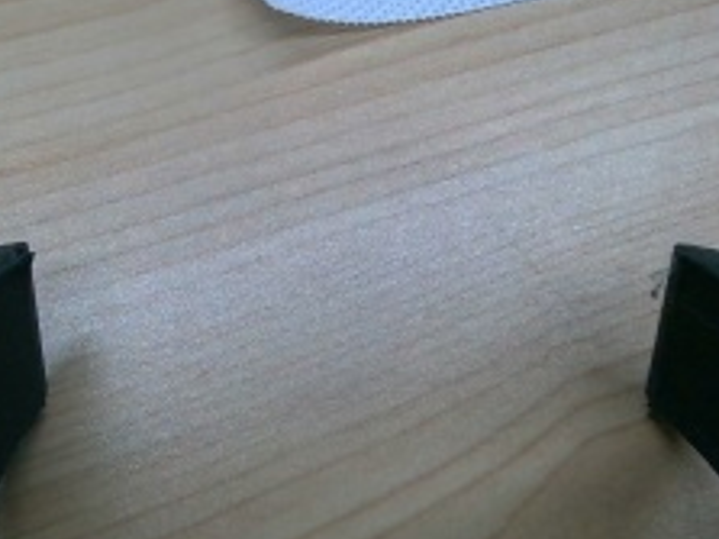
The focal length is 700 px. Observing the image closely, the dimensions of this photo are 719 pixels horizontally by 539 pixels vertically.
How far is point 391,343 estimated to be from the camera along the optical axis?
0.352 ft

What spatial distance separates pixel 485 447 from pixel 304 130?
0.194ft

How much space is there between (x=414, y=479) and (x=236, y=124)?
65mm

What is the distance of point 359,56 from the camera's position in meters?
0.13

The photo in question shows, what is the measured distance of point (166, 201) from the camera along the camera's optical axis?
113mm

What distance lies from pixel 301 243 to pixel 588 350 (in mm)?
46

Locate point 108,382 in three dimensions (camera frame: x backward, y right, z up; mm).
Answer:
(-99, -37, -17)

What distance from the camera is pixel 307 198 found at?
0.12 meters

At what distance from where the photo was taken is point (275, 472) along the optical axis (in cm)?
9.7

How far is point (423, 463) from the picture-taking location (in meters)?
0.10

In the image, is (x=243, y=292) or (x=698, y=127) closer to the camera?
(x=243, y=292)

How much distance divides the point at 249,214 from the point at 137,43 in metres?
0.04

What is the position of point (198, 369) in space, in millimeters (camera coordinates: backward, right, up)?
(-102, -24, -15)

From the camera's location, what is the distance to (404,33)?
0.13m

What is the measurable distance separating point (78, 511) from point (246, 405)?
27mm

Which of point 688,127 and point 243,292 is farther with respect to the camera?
point 688,127

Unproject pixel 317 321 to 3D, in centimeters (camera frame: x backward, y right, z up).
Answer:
(-10.7, -0.7, -0.8)

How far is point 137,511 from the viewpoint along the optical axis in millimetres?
93

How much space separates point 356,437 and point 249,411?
16mm

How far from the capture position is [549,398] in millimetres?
107
